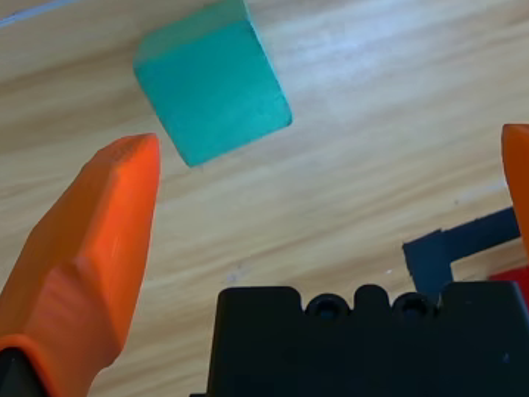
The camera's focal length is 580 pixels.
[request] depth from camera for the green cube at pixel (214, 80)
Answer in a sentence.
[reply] The estimated depth of the green cube at pixel (214, 80) from the camera is 0.187 metres.
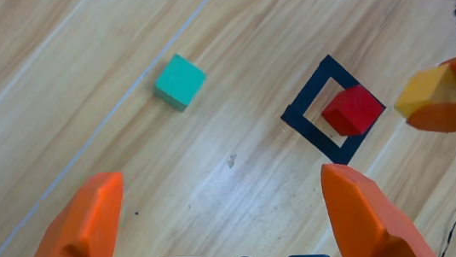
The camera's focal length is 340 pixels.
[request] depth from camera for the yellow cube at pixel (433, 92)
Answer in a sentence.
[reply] The estimated depth of the yellow cube at pixel (433, 92) from the camera is 0.292 metres.
